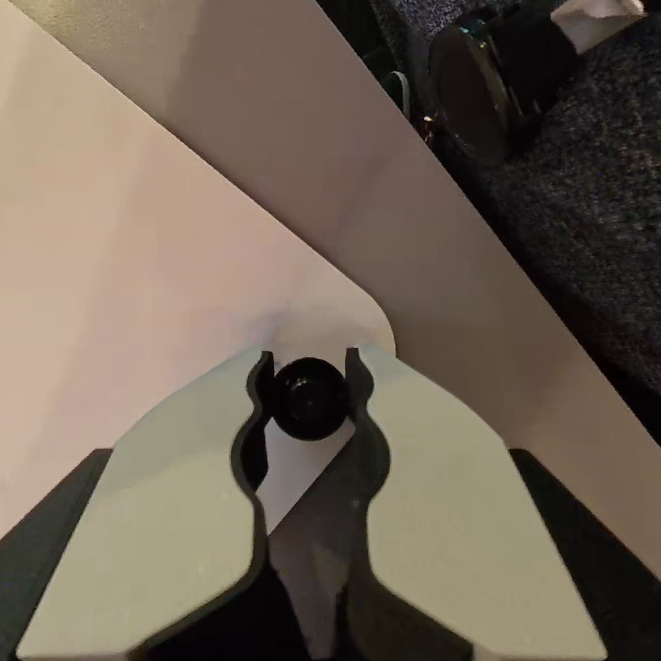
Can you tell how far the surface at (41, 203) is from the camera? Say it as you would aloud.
one hundred fifty-four millimetres
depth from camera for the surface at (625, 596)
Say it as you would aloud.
sixty-seven millimetres
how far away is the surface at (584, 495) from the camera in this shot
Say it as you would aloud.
one hundred forty-three millimetres
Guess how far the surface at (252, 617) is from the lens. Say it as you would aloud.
sixty-seven millimetres
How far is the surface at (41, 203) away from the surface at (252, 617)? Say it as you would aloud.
one hundred thirty-three millimetres
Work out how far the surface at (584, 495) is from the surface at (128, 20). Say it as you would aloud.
one hundred seventy-nine millimetres
